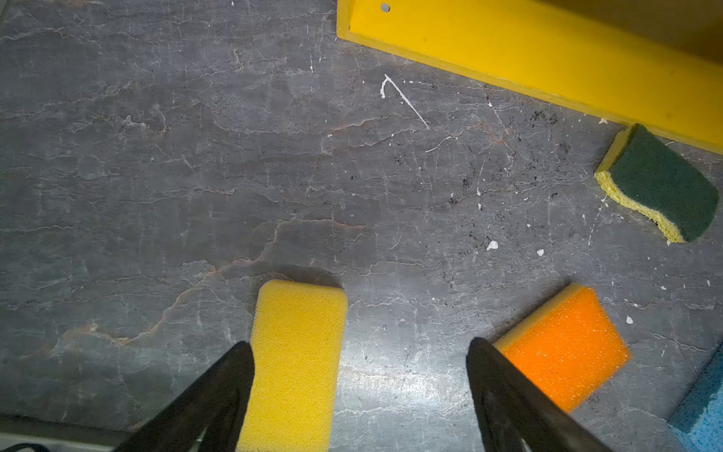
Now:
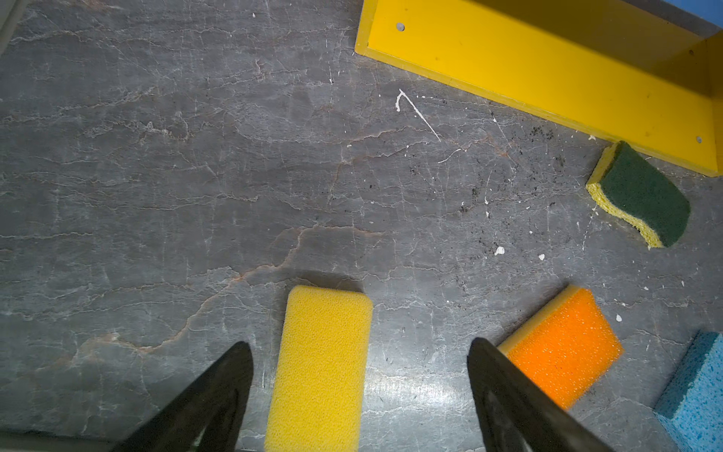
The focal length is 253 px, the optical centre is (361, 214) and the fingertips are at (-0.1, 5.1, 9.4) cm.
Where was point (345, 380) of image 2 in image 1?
[317, 378]
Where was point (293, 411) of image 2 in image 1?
[262, 408]
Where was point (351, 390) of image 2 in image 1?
[323, 388]
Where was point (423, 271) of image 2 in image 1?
[407, 266]
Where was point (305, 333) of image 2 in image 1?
[276, 328]
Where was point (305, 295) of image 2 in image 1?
[277, 290]
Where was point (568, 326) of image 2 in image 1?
[567, 327]
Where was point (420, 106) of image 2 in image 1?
[406, 92]
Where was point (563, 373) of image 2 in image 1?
[559, 379]
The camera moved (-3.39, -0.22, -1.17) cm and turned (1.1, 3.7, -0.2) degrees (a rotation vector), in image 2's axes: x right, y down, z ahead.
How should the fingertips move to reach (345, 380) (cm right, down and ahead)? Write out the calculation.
Same point in image 1: (317, 378)
Lens distortion: small
Corrected for the turn = (317, 378) rotated by (-1.1, -3.7, 0.2) degrees = (299, 387)
Disparity in x = 299 - 345 = -46 px
Pixels from centre = 299 - 361 = -62 px
Depth = (focal length * move right - pixels from centre * move ahead) / disparity = (253 * (-3.39) - (-62) * (-1.17)) / (-46) = (-857.67 - 72.54) / (-46) = -930.21 / (-46) = 20.2 cm
Right of the camera ~ -1.2 cm
Down from the camera ~ 12.4 cm
From the fingertips = (right, down, depth) - fingertips = (-1.2, 12.4, 20.2) - (-0.1, 5.1, 9.4) = (-1.1, 7.3, 10.8) cm
Is that point where the fingertips would close? no
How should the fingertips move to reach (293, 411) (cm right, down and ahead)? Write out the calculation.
Same point in image 1: (262, 408)
Lens distortion: small
Corrected for the turn = (262, 408) rotated by (-1.1, -3.7, 0.2) degrees = (240, 421)
Disparity in x = 240 - 293 = -53 px
Pixels from centre = 240 - 361 = -121 px
Depth = (focal length * move right - pixels from centre * move ahead) / disparity = (253 * (-3.39) - (-121) * (-1.17)) / (-53) = (-857.67 - 141.57) / (-53) = -999.24 / (-53) = 18.9 cm
Right of the camera ~ -5.0 cm
Down from the camera ~ 13.8 cm
From the fingertips = (right, down, depth) - fingertips = (-5.0, 13.8, 18.9) - (-0.1, 5.1, 9.4) = (-4.9, 8.7, 9.5) cm
Is that point where the fingertips would close? no
